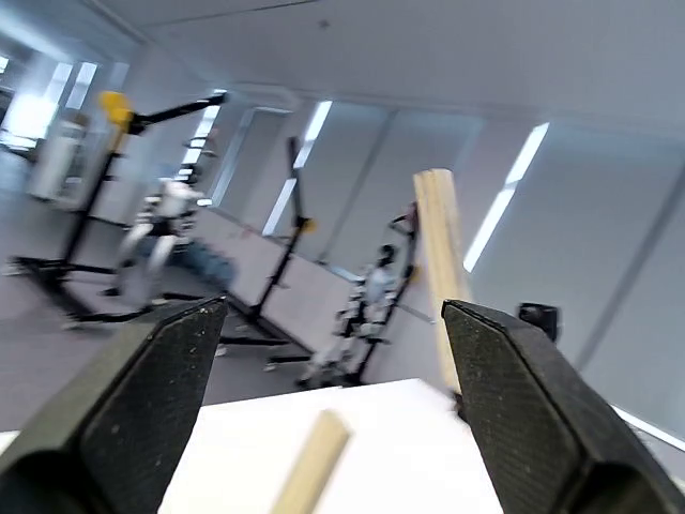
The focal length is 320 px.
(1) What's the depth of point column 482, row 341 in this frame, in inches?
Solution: The depth is 3.0 in.
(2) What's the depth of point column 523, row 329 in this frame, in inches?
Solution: The depth is 2.8 in.
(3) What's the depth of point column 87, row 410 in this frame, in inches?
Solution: The depth is 2.0 in.
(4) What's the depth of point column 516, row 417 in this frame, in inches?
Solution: The depth is 2.5 in.
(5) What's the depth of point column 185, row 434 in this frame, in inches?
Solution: The depth is 3.0 in.
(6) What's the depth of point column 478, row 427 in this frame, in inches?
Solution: The depth is 3.1 in.
